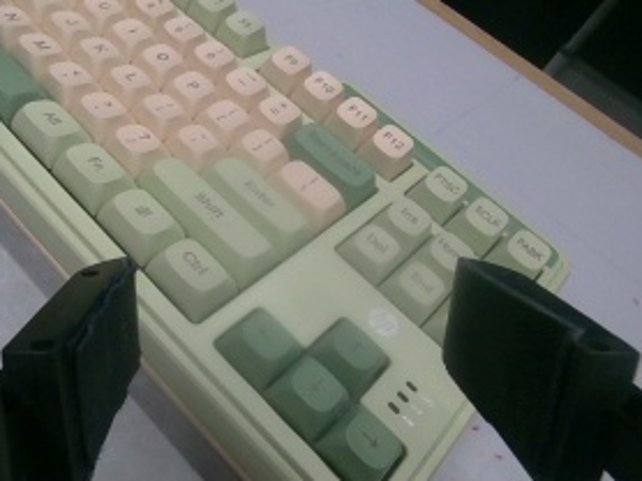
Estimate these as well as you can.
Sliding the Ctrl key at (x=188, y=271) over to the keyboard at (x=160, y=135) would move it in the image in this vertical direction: up.
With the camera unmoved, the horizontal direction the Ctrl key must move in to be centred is right.
